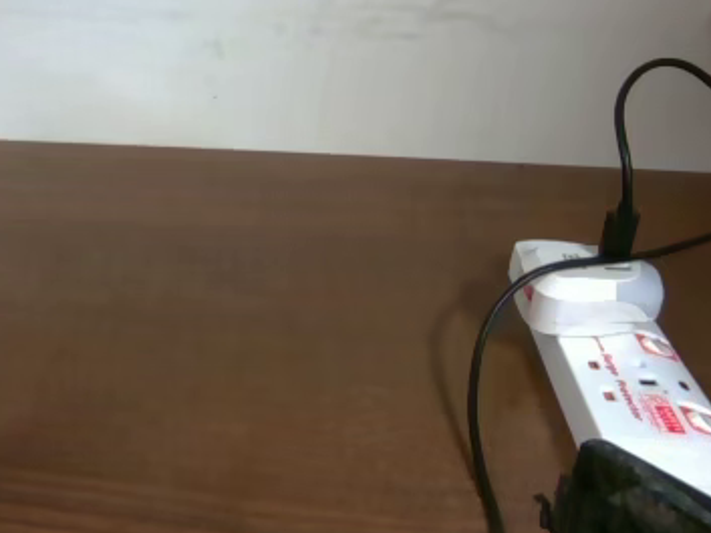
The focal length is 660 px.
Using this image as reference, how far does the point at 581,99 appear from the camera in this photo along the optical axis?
614mm

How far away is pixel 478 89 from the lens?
60.2 cm

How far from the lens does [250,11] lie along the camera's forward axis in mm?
552

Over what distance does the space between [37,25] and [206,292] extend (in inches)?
12.91

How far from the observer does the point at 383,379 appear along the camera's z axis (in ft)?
1.20

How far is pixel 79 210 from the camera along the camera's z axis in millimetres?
493

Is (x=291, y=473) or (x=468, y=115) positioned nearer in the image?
(x=291, y=473)

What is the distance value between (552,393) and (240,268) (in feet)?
0.68

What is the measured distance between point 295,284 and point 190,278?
7.0cm

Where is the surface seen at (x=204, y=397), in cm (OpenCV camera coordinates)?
(-7.9, 6.8, 33.8)

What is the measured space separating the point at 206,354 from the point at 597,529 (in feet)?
0.97

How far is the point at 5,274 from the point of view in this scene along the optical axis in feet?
1.34

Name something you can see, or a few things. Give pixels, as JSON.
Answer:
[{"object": "thin black cable", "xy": [474, 391]}]

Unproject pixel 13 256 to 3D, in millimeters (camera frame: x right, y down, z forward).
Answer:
(-239, -6, 429)

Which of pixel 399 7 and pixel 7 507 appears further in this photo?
pixel 399 7

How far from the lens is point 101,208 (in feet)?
1.64

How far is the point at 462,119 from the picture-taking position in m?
0.62

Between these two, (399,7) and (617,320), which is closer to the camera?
(617,320)
